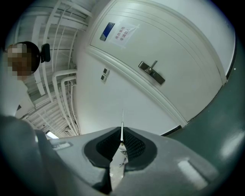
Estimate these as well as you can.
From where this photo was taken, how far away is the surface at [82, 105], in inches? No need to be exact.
around 56 inches
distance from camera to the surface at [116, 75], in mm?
around 718 millimeters
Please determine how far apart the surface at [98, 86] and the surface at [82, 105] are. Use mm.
around 948 millimeters
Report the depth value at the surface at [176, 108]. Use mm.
around 591 millimeters
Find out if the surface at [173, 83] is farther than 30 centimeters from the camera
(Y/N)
Y
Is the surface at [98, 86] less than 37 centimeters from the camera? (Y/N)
N
